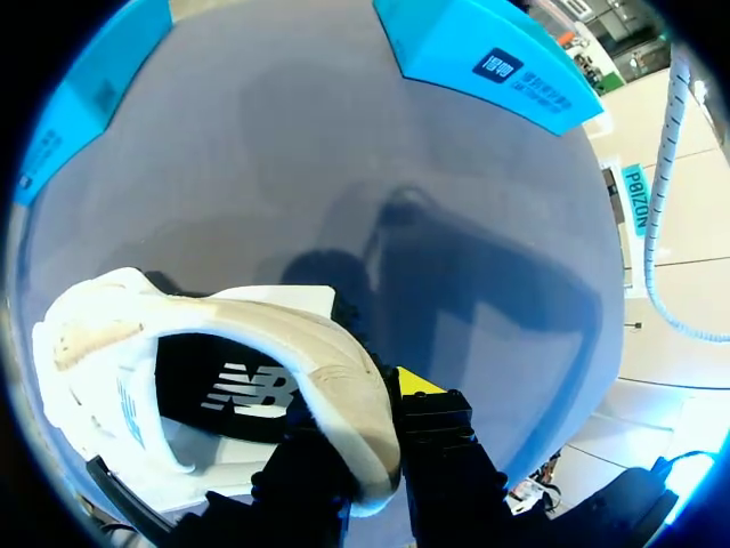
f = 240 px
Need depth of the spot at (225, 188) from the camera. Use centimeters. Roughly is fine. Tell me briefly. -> The spot at (225, 188) sits 16 cm from the camera.
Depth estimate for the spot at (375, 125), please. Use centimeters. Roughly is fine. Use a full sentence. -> The spot at (375, 125) lies at roughly 20 cm from the camera.
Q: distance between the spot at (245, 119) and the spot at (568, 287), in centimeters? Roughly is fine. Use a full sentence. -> The Euclidean distance from the spot at (245, 119) to the spot at (568, 287) measures 47 cm.
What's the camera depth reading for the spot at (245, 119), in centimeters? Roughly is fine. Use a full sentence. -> The picture puts the spot at (245, 119) at a depth of 16 cm.
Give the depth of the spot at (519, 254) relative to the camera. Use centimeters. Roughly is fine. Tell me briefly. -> The depth of the spot at (519, 254) is 25 cm.
